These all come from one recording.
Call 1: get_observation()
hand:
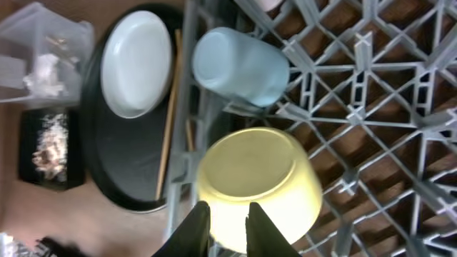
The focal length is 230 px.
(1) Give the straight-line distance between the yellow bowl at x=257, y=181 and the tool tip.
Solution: Approximately 9.7 cm.
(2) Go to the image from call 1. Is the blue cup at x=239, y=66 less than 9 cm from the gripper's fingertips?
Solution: No.
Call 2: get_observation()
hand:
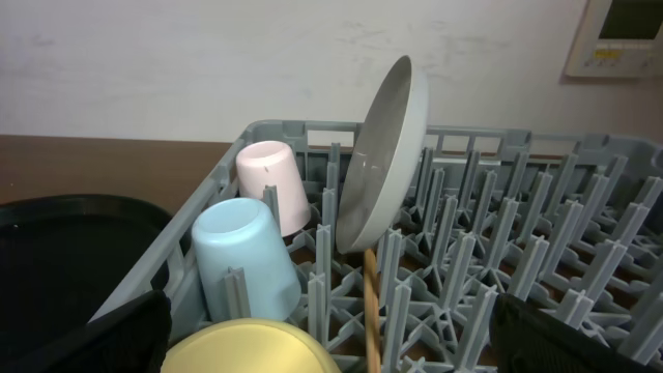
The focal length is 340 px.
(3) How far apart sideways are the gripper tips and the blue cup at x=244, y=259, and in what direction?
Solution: 6.0 cm left.
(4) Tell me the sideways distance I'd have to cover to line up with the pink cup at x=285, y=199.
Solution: 4.6 cm left.
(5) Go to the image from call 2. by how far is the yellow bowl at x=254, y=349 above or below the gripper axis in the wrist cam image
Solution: 8.9 cm down.
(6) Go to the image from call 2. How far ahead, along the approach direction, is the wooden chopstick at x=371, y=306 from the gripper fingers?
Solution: Approximately 13.6 cm.
